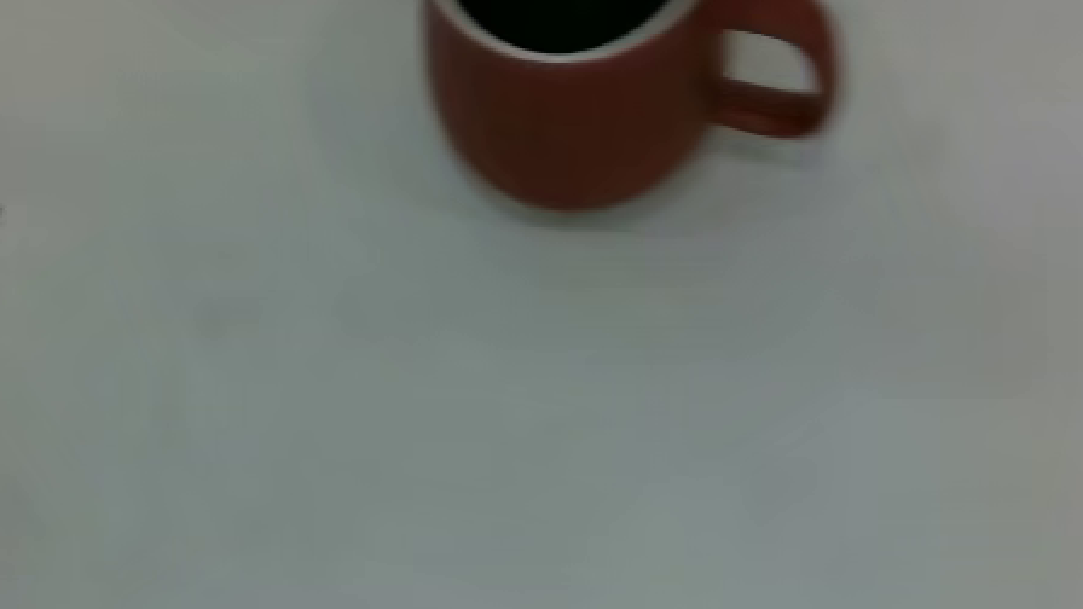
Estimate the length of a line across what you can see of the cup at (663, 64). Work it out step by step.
True span ~ 12.1 cm
Edges: (426, 64), (837, 64)
Span in the image = 837 - 426 = 411 px
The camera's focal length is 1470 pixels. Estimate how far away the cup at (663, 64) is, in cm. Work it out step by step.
Depth = focal length * true span / span in the image = 1470 * 12.1 / 411 = 43.3 cm
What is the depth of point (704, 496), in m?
0.445
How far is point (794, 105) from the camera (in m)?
0.457
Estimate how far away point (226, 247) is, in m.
0.485
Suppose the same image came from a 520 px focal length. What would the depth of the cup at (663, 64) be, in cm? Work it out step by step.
Depth = focal length * true span / span in the image = 520 * 12.1 / 411 = 15.3 cm
